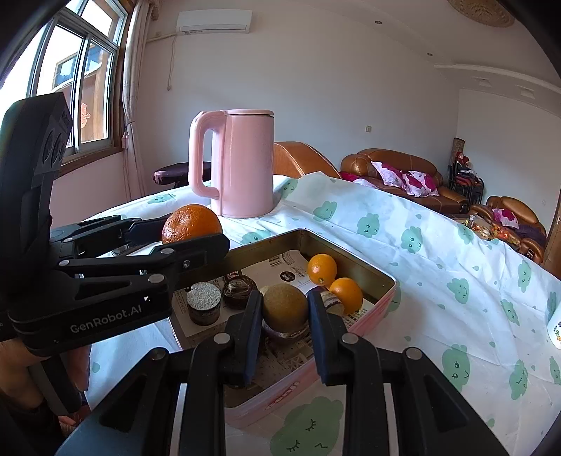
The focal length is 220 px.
Measure the straight-line distance from the brown round fruit seen at column 285, row 308 to pixel column 309, row 272.
A: 6.9 centimetres
B: 15.0 centimetres
C: 3.1 centimetres
D: 1.4 centimetres
Answer:
B: 15.0 centimetres
Could you estimate how much farther pixel column 393, row 76 is from the camera than the brown round fruit seen at column 285, row 308?
A: 146.3 centimetres
B: 206.3 centimetres
C: 103.8 centimetres
Answer:
B: 206.3 centimetres
the depth at pixel column 127, row 126?
A: 65.6 centimetres
B: 290.7 centimetres
C: 138.1 centimetres
D: 31.2 centimetres
Answer:
C: 138.1 centimetres
depth check: pixel column 280, row 389 vs pixel column 166, row 353, which is farther
A: pixel column 166, row 353
B: pixel column 280, row 389
Answer:
B: pixel column 280, row 389
What's the depth of pixel column 211, row 197 in this frame?
A: 24.4 centimetres
B: 39.4 centimetres
Answer:
B: 39.4 centimetres
